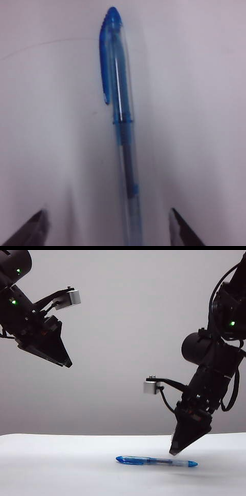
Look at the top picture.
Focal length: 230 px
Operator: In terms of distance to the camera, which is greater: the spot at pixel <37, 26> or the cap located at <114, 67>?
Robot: The spot at pixel <37, 26> is deeper.
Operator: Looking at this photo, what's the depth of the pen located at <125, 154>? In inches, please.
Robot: It's 5.6 in away.
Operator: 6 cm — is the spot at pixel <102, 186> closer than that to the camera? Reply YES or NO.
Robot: NO
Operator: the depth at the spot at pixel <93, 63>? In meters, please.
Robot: Maybe 0.155 m.
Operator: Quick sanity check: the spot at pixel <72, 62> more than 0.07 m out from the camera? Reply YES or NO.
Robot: YES
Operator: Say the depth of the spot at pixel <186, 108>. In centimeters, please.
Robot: I'd say 14.8 cm.
